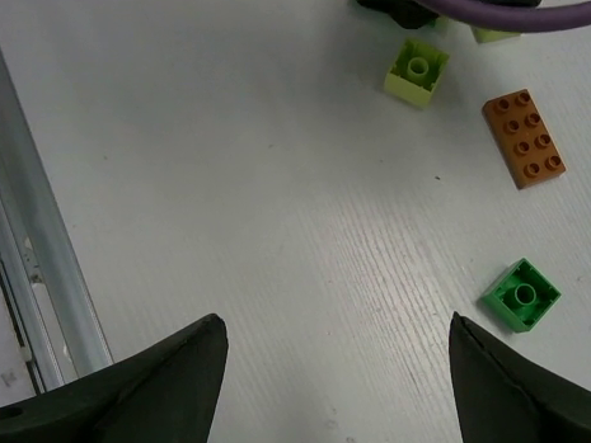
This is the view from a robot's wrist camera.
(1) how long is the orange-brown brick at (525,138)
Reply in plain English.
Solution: Maybe 6.3cm.
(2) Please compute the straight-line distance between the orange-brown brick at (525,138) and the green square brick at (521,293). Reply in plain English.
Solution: Roughly 10.6cm.
